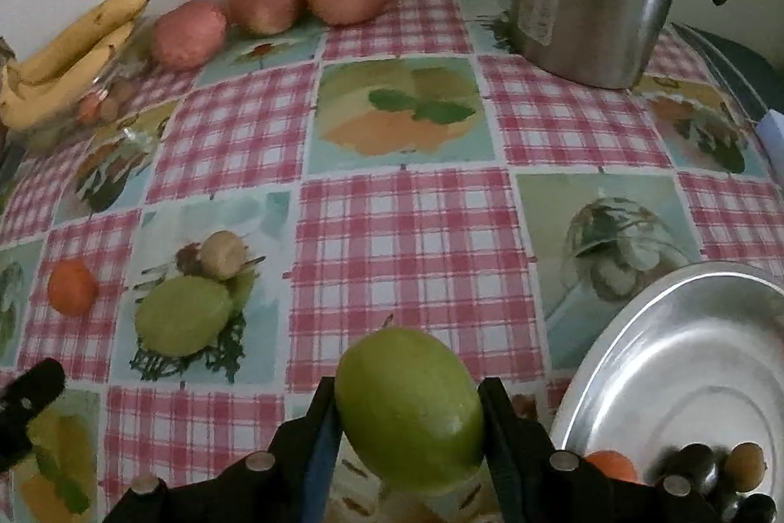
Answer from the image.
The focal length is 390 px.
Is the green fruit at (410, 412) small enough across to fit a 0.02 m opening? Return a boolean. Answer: false
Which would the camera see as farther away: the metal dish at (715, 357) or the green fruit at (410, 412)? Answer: metal dish
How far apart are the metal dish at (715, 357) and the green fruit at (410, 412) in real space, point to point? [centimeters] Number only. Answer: 18.4
